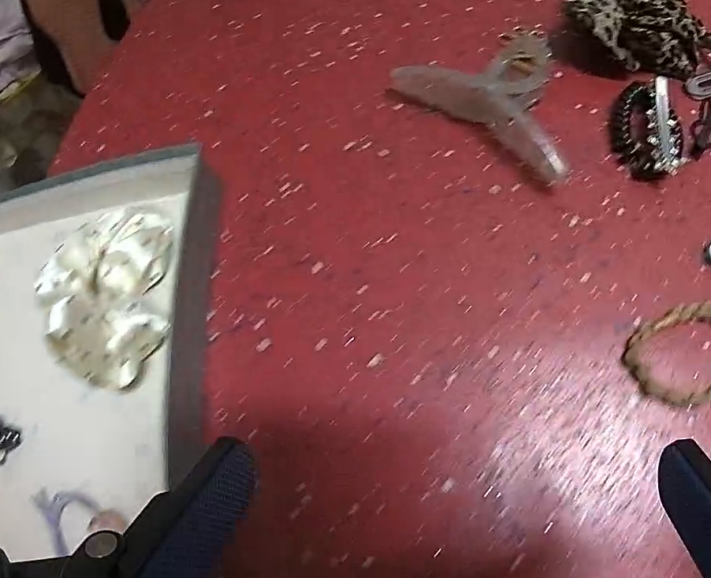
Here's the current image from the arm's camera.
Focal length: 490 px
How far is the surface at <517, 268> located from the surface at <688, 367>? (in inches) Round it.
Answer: My estimate is 4in.
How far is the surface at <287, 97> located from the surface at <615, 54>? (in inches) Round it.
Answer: My estimate is 7in.
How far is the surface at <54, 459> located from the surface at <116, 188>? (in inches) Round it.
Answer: My estimate is 6in.
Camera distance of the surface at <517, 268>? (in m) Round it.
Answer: It's about 0.21m away.
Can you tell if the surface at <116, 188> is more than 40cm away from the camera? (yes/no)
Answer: no
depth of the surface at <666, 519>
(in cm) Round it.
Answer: Around 15cm.
